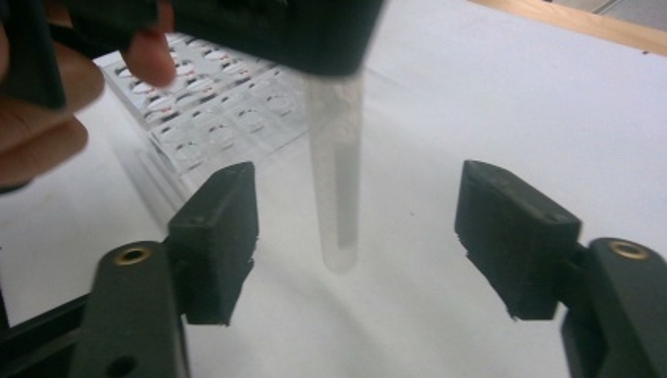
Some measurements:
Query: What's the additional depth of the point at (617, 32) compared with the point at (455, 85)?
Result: 7.2 centimetres
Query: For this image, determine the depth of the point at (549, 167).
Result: 22.7 centimetres
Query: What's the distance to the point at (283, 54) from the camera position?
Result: 6.9 centimetres
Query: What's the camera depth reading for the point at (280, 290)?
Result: 18.6 centimetres
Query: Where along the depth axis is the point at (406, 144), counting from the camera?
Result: 25.2 centimetres
